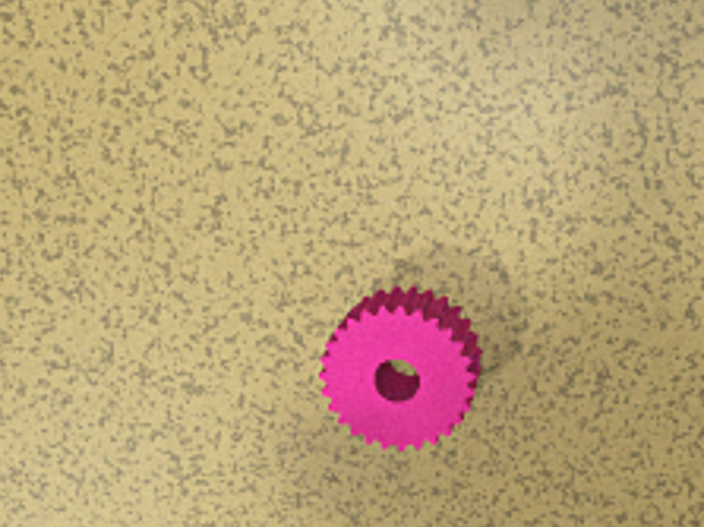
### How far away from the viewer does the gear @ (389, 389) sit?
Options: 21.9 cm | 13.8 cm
21.9 cm

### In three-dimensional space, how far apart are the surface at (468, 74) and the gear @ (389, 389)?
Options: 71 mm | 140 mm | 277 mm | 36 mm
71 mm

